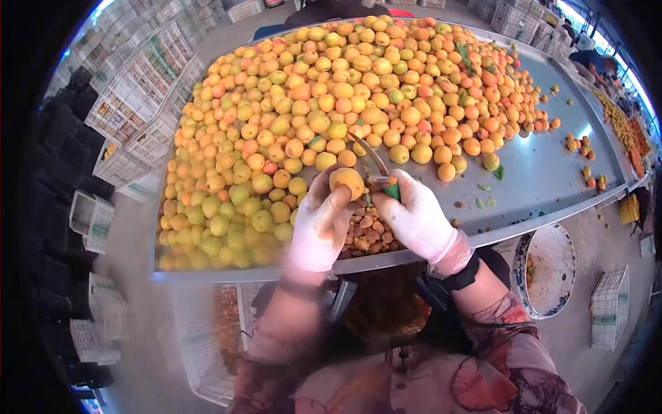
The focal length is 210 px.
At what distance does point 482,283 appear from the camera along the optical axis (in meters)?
0.231

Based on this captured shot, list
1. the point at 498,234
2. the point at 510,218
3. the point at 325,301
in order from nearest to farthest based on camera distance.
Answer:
the point at 325,301 < the point at 498,234 < the point at 510,218

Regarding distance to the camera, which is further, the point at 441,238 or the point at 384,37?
the point at 384,37

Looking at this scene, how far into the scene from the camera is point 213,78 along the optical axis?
0.468m

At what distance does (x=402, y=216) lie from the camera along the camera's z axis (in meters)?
0.240

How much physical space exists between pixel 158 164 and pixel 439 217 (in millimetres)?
1187

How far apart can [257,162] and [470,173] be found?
514 mm

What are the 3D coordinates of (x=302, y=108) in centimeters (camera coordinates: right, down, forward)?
(-10.4, -25.3, 45.6)

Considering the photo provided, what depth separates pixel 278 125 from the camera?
47.2cm

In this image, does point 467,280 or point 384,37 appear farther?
point 384,37

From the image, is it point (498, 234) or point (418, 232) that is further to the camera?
point (498, 234)

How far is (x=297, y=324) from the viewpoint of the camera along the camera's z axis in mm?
274

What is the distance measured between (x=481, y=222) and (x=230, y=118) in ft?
2.296

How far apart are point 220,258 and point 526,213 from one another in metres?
0.750

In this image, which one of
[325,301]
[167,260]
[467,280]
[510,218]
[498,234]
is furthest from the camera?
[167,260]

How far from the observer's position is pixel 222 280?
0.388m

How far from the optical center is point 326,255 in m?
0.280

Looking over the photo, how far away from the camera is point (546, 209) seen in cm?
39.6

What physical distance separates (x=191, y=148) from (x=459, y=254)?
682mm

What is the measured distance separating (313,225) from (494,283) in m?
0.265

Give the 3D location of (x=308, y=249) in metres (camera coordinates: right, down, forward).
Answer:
(-0.049, 0.047, 0.271)

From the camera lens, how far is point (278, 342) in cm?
25.9

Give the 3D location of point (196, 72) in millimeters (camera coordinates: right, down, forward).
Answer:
(-759, -718, 693)
